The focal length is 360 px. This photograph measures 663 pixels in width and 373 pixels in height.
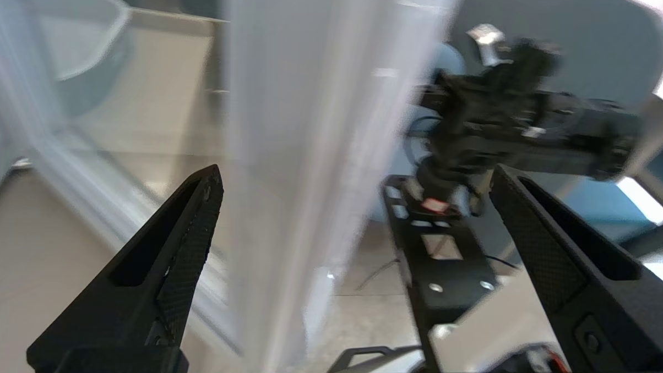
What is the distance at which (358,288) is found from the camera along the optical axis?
1468 millimetres

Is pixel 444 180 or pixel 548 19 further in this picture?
pixel 548 19

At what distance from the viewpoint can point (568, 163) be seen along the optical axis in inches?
23.45

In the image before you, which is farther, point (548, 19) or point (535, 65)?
point (548, 19)

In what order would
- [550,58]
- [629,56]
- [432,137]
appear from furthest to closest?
[629,56]
[432,137]
[550,58]

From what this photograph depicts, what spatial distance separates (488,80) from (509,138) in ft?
0.32

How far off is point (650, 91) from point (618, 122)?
0.53m

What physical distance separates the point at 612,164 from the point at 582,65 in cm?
66.5

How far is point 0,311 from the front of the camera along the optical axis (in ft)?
0.99

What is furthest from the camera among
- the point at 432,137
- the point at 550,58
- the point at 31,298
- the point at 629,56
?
the point at 629,56

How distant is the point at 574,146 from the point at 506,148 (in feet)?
0.45

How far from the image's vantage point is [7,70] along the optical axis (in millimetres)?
327

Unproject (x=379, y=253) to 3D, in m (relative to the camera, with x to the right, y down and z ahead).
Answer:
(0.219, 0.304, 1.630)

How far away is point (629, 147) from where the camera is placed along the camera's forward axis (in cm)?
58.4

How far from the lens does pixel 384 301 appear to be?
4.794ft

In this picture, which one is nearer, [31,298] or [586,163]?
[31,298]

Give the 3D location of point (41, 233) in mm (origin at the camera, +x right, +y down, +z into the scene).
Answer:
(-300, 49, 362)

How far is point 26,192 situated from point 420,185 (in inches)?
21.92

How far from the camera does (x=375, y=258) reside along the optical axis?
160.3 cm

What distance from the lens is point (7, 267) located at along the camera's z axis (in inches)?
12.98

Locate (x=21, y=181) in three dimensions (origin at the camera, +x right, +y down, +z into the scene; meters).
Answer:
(-0.352, -0.005, 0.398)

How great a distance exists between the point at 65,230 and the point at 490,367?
48.8cm

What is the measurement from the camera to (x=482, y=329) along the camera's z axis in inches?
15.60
